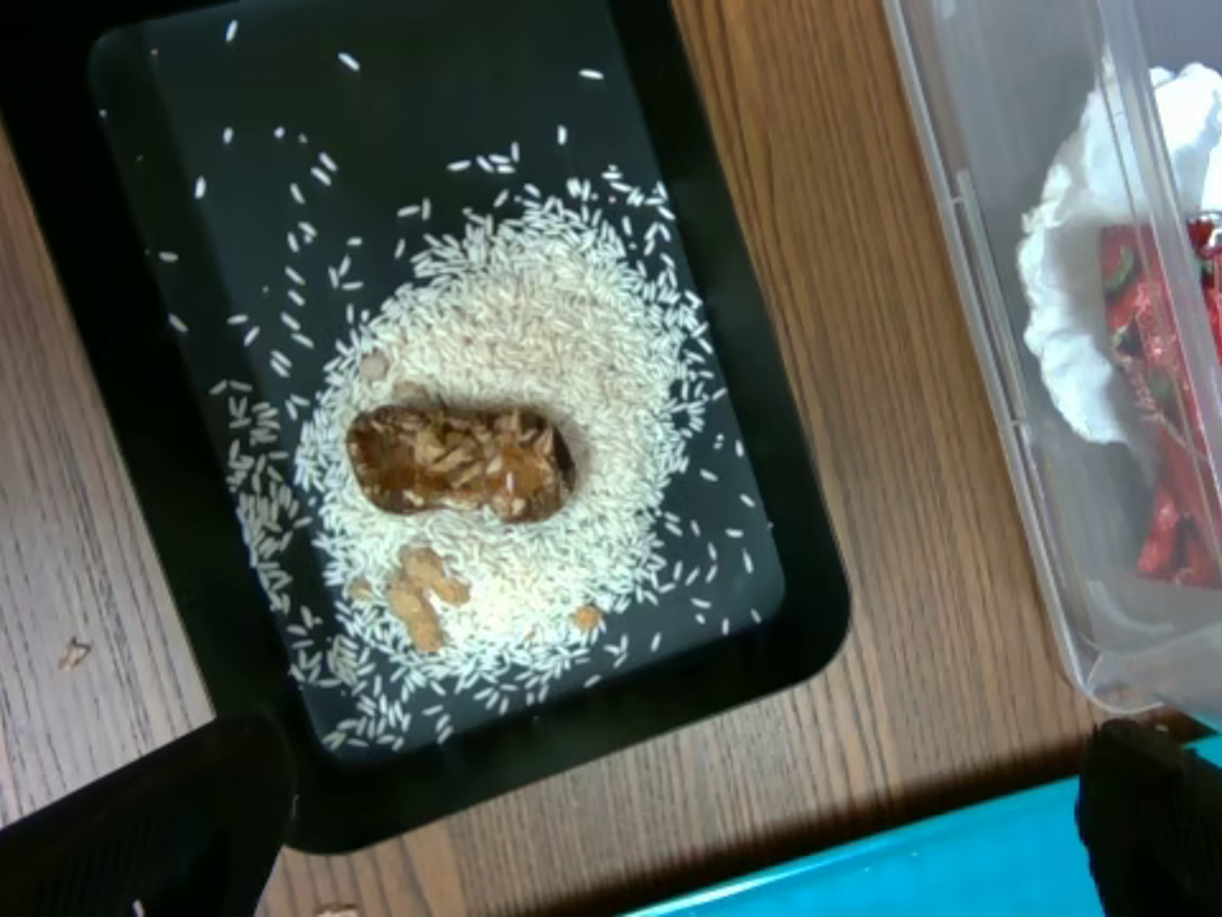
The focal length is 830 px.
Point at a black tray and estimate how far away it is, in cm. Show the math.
Location: (52, 47)
Edge pixels: (117, 440), (735, 218)
Size in the image = sqrt((735 - 117)^2 + (440 - 218)^2) = 657 px
True size ≈ 19.1 cm
Distance = focal length * true size / size in the image = 830 * 19.1 / 657 = 24.1 cm
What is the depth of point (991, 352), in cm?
30.8
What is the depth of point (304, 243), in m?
0.266
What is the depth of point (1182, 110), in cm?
29.7
